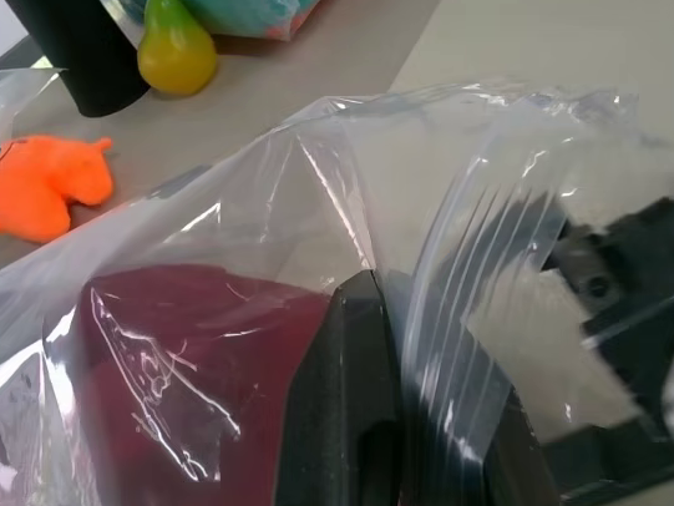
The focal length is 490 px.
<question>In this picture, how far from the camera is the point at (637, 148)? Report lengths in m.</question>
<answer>About 0.178 meters</answer>
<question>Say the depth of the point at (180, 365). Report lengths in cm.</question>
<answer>About 10.4 centimeters</answer>
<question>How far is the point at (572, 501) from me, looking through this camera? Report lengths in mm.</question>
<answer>About 115 millimeters</answer>
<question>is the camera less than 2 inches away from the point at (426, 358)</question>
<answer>No</answer>
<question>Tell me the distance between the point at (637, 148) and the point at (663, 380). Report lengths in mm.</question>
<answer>About 109 millimeters</answer>
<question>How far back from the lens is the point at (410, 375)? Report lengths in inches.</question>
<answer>About 2.6 inches</answer>
